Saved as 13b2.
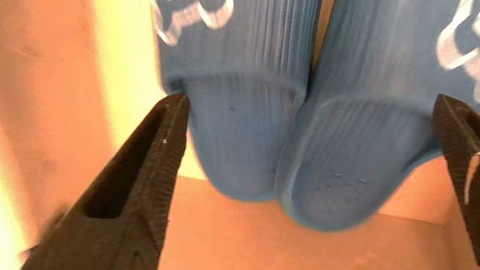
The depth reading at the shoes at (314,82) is 0.24 metres.
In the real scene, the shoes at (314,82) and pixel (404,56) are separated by 0.06 metres, point to point.
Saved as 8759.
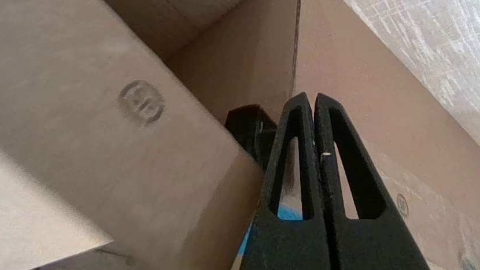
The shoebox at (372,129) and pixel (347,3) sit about 0.08 metres from each other.
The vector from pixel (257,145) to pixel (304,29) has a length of 0.06 metres.
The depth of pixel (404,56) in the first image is 0.19 metres.
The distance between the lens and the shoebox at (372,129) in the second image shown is 0.17 metres.
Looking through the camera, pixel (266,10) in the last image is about 0.19 metres away.
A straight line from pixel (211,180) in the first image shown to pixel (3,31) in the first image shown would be 0.19 metres long.
